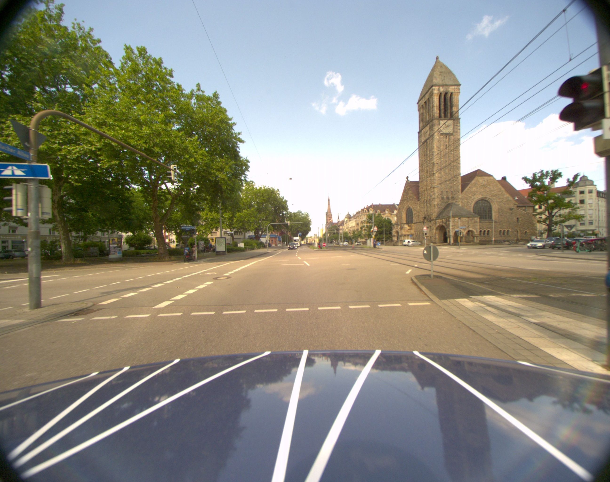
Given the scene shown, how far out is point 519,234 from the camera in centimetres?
5830

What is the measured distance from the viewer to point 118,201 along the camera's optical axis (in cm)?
2714

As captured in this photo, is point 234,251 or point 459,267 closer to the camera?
point 459,267

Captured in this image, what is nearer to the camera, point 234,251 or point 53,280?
point 53,280

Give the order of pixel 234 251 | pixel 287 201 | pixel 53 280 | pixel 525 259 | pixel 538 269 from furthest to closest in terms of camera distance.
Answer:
pixel 287 201, pixel 234 251, pixel 525 259, pixel 53 280, pixel 538 269

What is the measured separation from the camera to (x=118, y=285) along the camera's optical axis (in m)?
9.23

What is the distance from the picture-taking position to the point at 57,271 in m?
16.6

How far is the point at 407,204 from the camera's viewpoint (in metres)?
69.7

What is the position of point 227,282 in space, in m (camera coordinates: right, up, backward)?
(-3.31, -1.65, -8.98)

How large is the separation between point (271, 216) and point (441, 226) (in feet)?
146

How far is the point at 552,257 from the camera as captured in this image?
1843 centimetres

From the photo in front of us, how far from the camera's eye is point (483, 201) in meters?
57.5

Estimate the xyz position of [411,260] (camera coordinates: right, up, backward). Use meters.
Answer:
(7.85, -1.26, -16.06)

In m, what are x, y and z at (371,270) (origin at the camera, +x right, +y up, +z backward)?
(3.42, -1.41, -11.21)

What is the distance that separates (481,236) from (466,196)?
1161 centimetres

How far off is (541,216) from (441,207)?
46.4 meters

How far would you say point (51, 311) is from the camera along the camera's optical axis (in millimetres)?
5722

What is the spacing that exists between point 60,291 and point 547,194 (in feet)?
352

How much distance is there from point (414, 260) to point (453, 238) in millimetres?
42953

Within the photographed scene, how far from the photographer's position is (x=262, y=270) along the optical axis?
489 inches

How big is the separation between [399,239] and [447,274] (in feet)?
196

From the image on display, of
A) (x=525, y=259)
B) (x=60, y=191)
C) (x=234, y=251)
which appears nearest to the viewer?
(x=525, y=259)

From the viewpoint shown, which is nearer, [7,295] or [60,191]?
[7,295]
